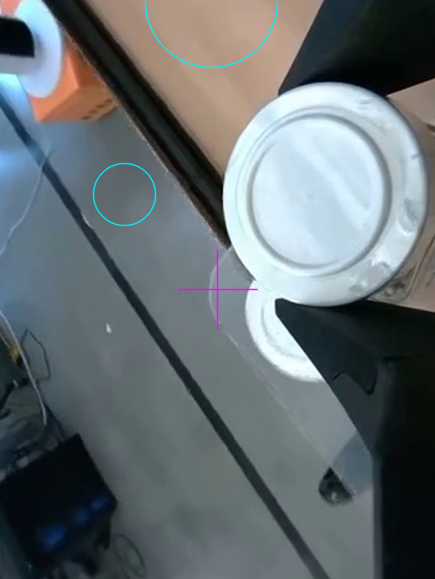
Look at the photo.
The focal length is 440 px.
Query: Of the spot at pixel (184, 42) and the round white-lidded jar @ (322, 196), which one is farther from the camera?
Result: spot at pixel (184, 42)
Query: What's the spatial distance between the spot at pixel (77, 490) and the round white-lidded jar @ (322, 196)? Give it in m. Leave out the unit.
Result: 2.71
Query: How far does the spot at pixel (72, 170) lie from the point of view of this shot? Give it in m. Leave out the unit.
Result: 1.90
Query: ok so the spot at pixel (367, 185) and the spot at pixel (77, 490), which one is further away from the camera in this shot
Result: spot at pixel (77, 490)
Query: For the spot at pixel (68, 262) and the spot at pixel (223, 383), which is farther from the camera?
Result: spot at pixel (68, 262)
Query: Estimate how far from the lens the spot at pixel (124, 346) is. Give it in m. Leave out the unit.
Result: 2.01
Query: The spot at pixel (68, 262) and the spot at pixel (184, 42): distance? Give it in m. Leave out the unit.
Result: 1.98
